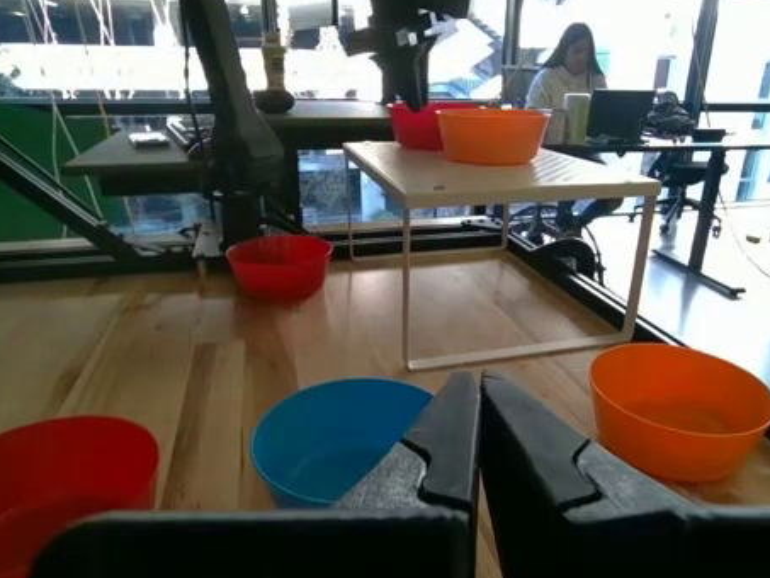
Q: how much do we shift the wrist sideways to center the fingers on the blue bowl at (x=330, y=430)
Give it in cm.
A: 7.8cm to the left
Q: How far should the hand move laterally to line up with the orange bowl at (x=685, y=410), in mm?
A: 177mm to the right
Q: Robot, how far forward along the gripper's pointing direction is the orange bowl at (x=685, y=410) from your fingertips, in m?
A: 0.267m
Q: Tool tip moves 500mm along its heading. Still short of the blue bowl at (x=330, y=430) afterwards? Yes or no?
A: no
